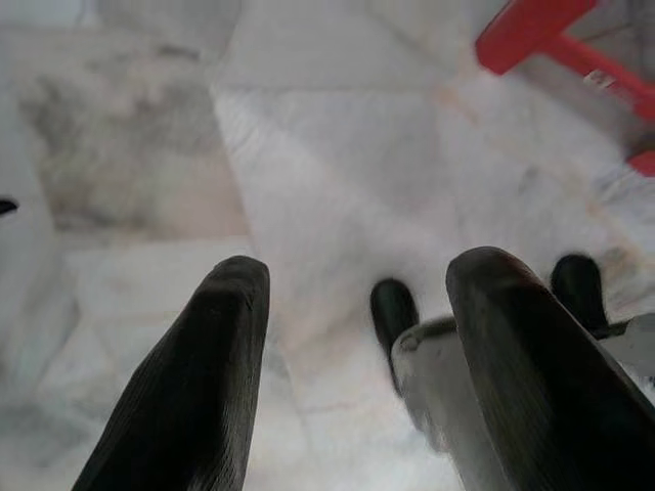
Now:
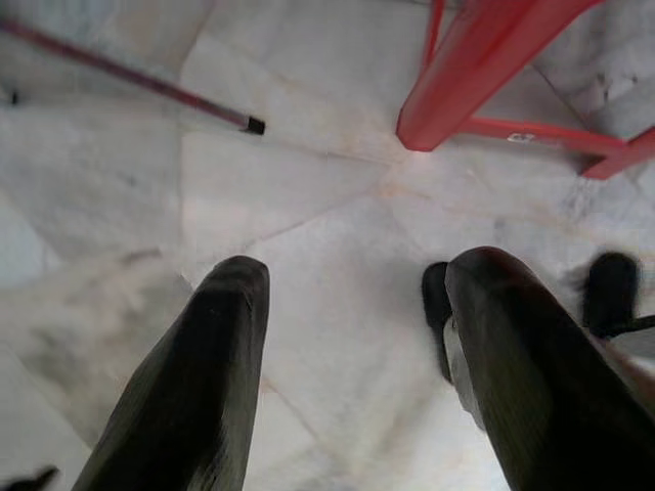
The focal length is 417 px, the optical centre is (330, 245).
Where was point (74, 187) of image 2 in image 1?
out of view
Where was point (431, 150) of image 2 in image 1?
[501, 74]
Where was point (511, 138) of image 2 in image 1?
[588, 78]
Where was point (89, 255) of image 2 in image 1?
[130, 30]
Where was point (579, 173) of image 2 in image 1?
[626, 159]
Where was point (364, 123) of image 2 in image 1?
[450, 21]
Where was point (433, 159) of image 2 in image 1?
[498, 85]
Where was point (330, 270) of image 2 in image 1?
[353, 146]
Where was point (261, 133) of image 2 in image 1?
out of view
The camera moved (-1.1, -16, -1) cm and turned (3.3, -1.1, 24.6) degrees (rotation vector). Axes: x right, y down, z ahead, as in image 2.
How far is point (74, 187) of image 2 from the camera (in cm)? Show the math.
Match in image 1: out of view, so can't triangulate
Estimated depth ≈ 68.1 cm
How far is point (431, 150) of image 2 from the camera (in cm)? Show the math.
Match in image 1: (501, 74)
Lens distortion: small
Corrected for the turn = (501, 74) rotated by (-3.3, 1.1, -24.6) degrees = (425, 44)
Shift in y = 44 - 150 = -106 px
Pixels from centre = 44 - 245 = -201 px
Depth = (focal length · move down - pixels from centre · move ahead) / shift = (417 · (-16) - (-201) · (-1)) / (-106) = (-6672 - 201) / (-106) = -6873 / (-106) = 64.8 cm
